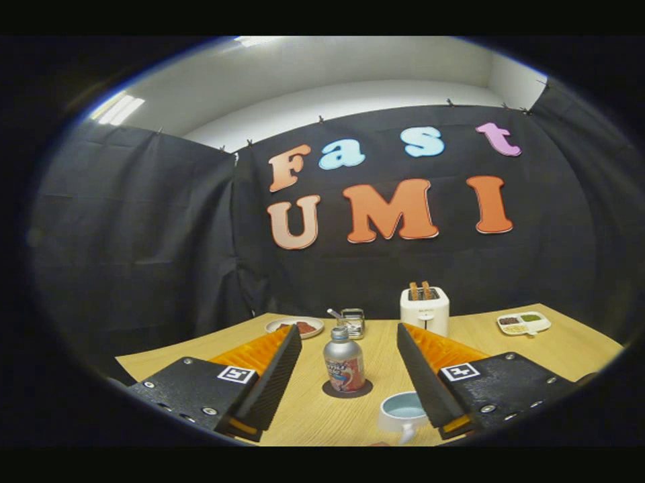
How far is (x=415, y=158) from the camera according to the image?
0.776 meters

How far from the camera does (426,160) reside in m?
0.759

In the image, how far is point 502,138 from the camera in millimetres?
600

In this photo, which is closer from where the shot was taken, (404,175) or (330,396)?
(330,396)

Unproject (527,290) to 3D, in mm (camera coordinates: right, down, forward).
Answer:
(812, 214, 570)

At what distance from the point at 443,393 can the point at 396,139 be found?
3.221 feet

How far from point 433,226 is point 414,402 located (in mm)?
692

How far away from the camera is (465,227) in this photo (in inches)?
27.51

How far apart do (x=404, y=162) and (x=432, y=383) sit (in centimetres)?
90.2

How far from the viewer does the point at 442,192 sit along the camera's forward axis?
73.6 centimetres

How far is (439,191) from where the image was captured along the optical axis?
0.740 m

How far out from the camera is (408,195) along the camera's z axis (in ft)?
2.587

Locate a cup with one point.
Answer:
(402, 410)

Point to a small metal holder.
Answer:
[352,321]

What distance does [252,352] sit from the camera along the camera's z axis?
0.098 meters

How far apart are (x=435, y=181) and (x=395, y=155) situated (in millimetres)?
209

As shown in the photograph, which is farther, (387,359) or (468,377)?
(387,359)

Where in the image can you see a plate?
(318, 327)

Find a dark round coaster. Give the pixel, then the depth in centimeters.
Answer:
(347,390), 32.4 centimeters

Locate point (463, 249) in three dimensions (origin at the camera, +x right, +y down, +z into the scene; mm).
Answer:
(526, 28, 701)

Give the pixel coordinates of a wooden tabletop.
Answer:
(316,416)

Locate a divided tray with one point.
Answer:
[523,323]

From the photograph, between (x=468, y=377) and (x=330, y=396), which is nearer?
(x=468, y=377)
